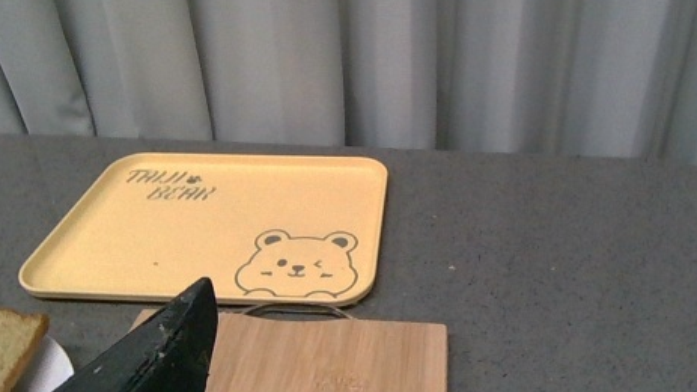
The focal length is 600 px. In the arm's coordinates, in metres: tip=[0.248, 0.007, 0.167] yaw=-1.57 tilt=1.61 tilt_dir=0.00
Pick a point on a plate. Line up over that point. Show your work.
Plate: at (47, 371)
Spot straight below the gripper: below the picture
Offset right in the picture ≈ -0.253 m
Offset up in the picture ≈ 0.208 m
Picture right, in the arm's axes = (cos(yaw), sin(yaw)) = (cos(-1.57), sin(-1.57)) = (0.001, -1.000)
Picture up, in the arm's axes = (-sin(yaw), cos(yaw)) = (1.000, 0.001)
Move = offset right · picture right + offset up · picture up = -0.253 · (0.001, -1.000) + 0.208 · (1.000, 0.001) = (0.208, 0.253) m
Goal = tip + move = (0.248, 0.007) + (0.208, 0.253) = (0.456, 0.260) m
Length of the move = √(0.208² + 0.253²) = 0.328 m
Lined up already (within 0.02 m)? 0.328 ≥ 0.02, so no
